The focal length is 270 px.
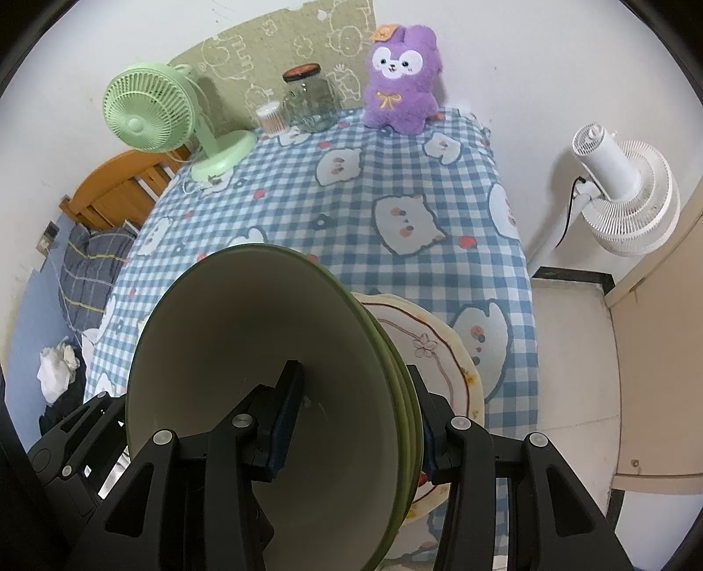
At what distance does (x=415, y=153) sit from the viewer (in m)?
0.378

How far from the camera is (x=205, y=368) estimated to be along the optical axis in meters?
0.117

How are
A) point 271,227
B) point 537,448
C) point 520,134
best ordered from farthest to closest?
point 520,134 > point 271,227 > point 537,448

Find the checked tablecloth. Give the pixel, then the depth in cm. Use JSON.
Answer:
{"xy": [395, 193], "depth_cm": 34.7}

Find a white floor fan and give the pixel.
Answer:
(624, 193)

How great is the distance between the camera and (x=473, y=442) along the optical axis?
0.215 ft

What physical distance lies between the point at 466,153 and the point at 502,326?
0.281m

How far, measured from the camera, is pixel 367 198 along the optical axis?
351 mm

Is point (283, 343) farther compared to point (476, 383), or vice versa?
point (476, 383)

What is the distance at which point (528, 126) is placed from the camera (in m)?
0.415

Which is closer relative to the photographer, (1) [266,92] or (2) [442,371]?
(2) [442,371]

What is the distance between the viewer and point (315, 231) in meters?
0.345

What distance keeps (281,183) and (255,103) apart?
28.7 centimetres

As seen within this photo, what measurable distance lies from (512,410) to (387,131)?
0.468 metres

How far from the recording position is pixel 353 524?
73mm

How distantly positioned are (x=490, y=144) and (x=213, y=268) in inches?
26.02

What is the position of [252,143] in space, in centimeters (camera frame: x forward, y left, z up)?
(48.5, 20.8, 34.1)

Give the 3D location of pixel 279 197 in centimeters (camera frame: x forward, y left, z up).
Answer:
(39.0, 10.9, 16.2)

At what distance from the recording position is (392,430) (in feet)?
0.210
